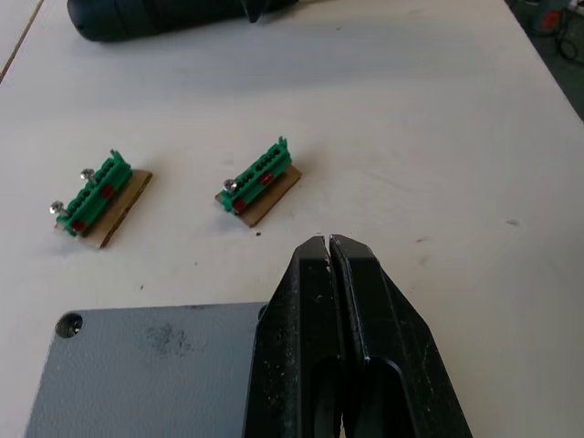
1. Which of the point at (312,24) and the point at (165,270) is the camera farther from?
The point at (312,24)
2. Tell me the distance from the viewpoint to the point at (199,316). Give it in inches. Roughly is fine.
4 inches
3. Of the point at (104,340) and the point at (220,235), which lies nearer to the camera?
The point at (104,340)
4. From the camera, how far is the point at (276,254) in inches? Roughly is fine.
7 inches
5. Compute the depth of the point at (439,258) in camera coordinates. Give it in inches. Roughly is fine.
7 inches
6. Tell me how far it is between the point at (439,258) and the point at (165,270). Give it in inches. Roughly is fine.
5 inches
